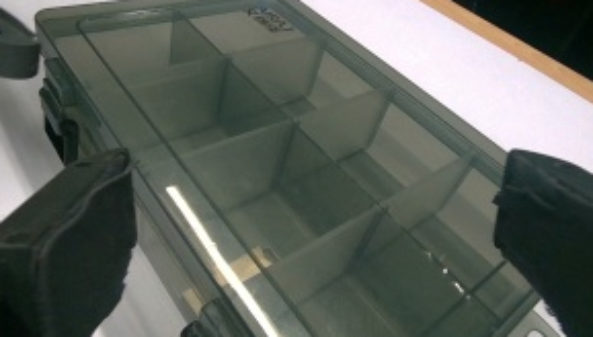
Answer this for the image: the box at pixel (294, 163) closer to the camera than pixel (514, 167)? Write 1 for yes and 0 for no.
0
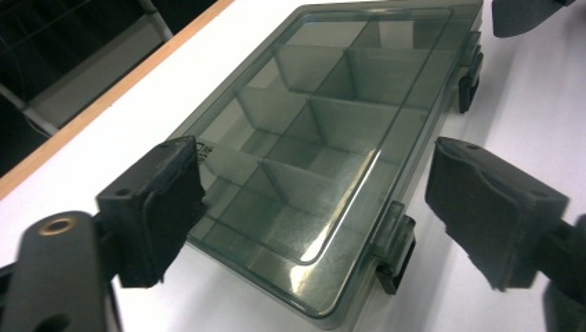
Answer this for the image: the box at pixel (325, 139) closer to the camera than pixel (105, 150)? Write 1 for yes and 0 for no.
1
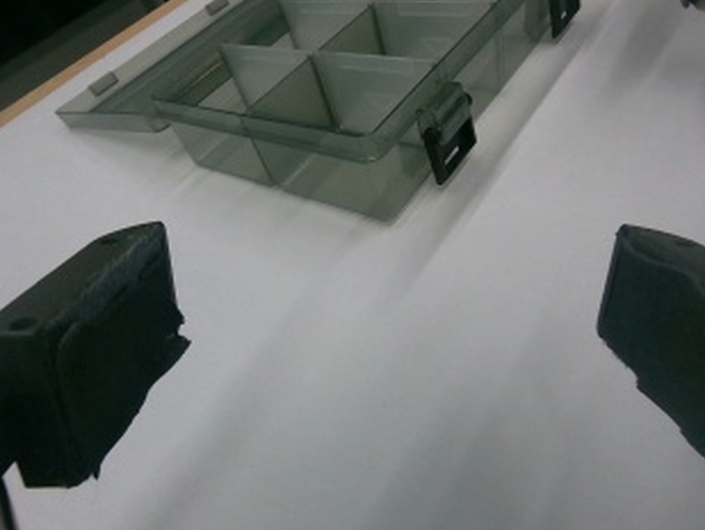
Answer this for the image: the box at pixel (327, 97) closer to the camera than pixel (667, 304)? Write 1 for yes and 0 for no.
0
